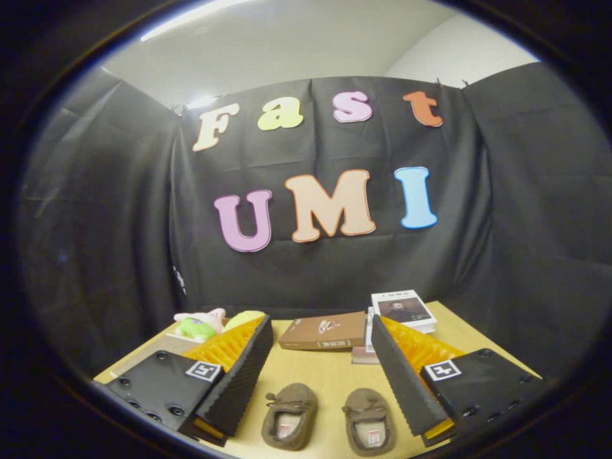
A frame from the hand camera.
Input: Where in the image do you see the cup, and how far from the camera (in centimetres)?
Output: not in the image
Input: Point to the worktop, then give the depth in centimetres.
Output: 325,373, 42.6 cm
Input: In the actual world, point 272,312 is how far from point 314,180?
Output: around 78.1 cm
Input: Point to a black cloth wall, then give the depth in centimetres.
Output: 330,269, 94.0 cm
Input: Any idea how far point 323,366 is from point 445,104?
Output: around 149.2 cm
